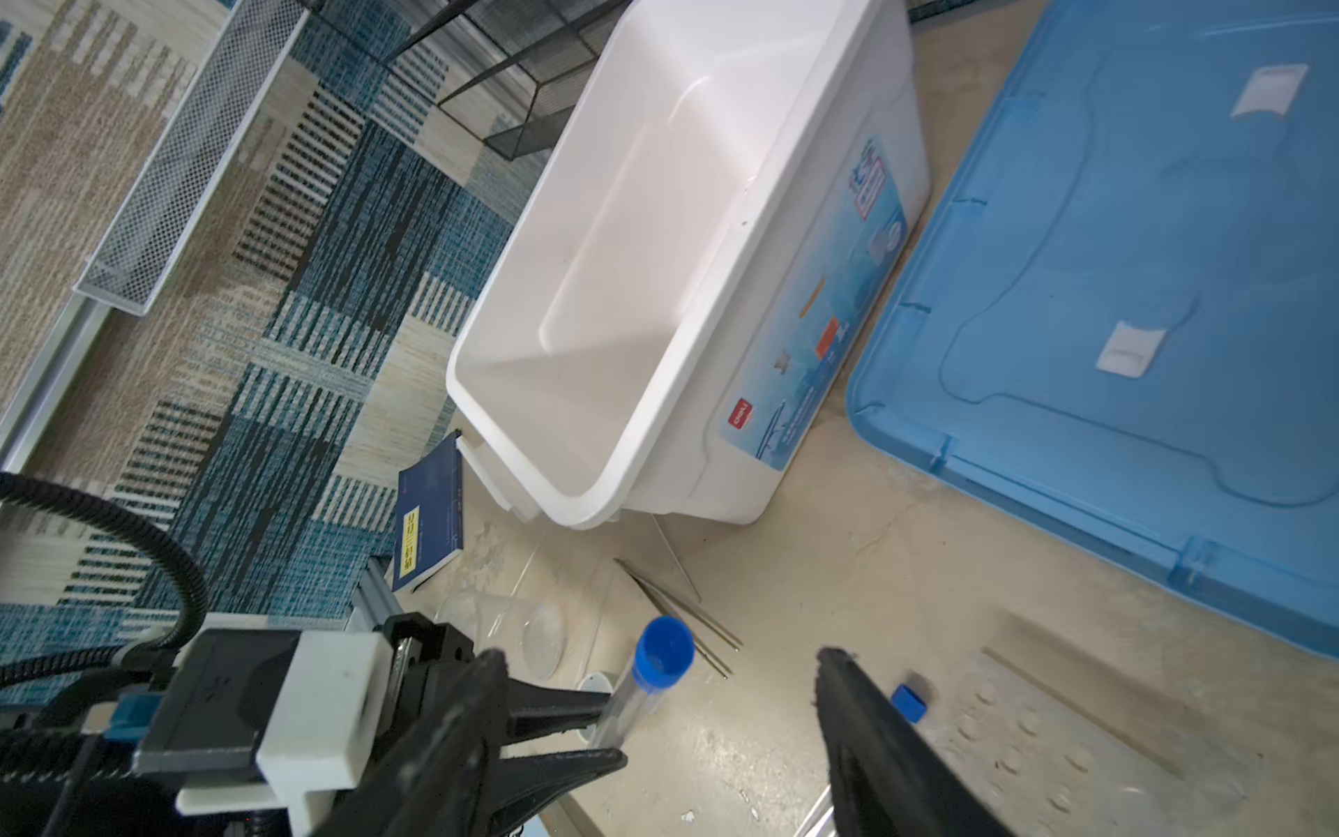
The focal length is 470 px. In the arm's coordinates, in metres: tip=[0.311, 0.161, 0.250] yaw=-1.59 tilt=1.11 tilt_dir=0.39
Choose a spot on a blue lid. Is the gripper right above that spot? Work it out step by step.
Blue lid: at (662, 658)
Spot straight below the gripper: (928, 682)
Error right in the image ~ -0.024 m
Error up in the image ~ 0.006 m
Image right, in the arm's axes = (cos(yaw), sin(yaw)) = (cos(-1.59), sin(-1.59)) = (-0.019, -1.000)
Image up, in the arm's axes = (-sin(yaw), cos(yaw)) = (1.000, -0.019)
Move = error right * image right + error up * image up = -0.024 * (-0.019, -1.000) + 0.006 * (1.000, -0.019) = (0.006, 0.024) m
Goal = tip + move = (0.311, 0.161) + (0.006, 0.024) = (0.317, 0.185) m
Distance to move = sqrt(0.006**2 + 0.024**2) = 0.025 m
Lined up (within 0.02 m)? 0.025 >= 0.02, so no
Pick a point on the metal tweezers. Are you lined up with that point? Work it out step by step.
Metal tweezers: at (653, 591)
Spot straight below the gripper: (928, 682)
Error right in the image ~ -0.194 m
Error up in the image ~ 0.064 m
Image right, in the arm's axes = (cos(yaw), sin(yaw)) = (cos(-1.59), sin(-1.59)) = (-0.019, -1.000)
Image up, in the arm's axes = (-sin(yaw), cos(yaw)) = (1.000, -0.019)
Move = error right * image right + error up * image up = -0.194 * (-0.019, -1.000) + 0.064 * (1.000, -0.019) = (0.068, 0.193) m
Goal = tip + move = (0.311, 0.161) + (0.068, 0.193) = (0.379, 0.354) m
Distance to move = sqrt(0.068**2 + 0.193**2) = 0.205 m
Lined up (within 0.02 m)? 0.205 >= 0.02, so no
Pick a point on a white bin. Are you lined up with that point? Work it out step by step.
White bin: at (681, 431)
Spot straight below the gripper: (928, 682)
Error right in the image ~ -0.057 m
Error up in the image ~ 0.105 m
Image right, in the arm's axes = (cos(yaw), sin(yaw)) = (cos(-1.59), sin(-1.59)) = (-0.019, -1.000)
Image up, in the arm's axes = (-sin(yaw), cos(yaw)) = (1.000, -0.019)
Move = error right * image right + error up * image up = -0.057 * (-0.019, -1.000) + 0.105 * (1.000, -0.019) = (0.106, 0.055) m
Goal = tip + move = (0.311, 0.161) + (0.106, 0.055) = (0.417, 0.216) m
Distance to move = sqrt(0.106**2 + 0.055**2) = 0.119 m
Lined up (within 0.02 m)? 0.119 >= 0.02, so no
